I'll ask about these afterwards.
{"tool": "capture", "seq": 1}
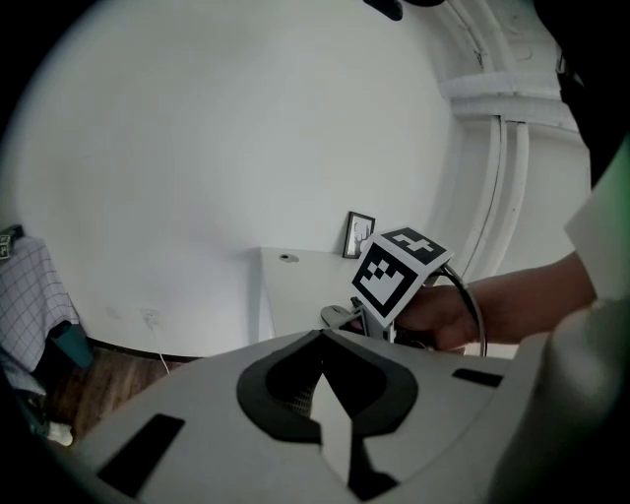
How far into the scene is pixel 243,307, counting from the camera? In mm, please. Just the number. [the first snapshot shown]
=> 594
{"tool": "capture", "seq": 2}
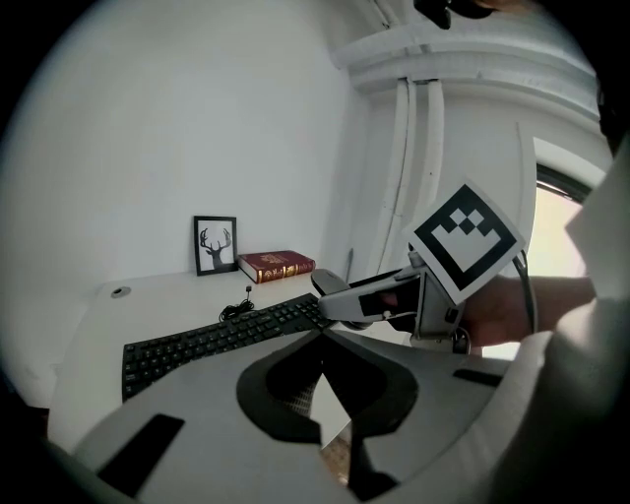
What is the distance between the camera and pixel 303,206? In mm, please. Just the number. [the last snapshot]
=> 720
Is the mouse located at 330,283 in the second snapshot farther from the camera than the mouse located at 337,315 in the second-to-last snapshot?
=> No
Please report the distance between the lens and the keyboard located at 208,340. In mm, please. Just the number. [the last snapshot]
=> 197
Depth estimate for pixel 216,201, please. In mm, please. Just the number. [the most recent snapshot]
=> 446
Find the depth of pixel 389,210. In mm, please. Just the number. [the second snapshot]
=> 723
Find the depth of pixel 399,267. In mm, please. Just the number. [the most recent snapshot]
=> 725
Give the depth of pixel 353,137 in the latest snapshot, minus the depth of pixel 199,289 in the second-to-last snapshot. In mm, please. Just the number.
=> 317
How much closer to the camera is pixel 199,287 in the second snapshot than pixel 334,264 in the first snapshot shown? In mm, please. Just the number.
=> 166
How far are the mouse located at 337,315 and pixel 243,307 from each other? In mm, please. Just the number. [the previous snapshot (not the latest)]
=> 510
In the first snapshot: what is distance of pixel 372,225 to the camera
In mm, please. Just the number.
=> 675
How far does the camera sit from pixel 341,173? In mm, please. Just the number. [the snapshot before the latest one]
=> 532
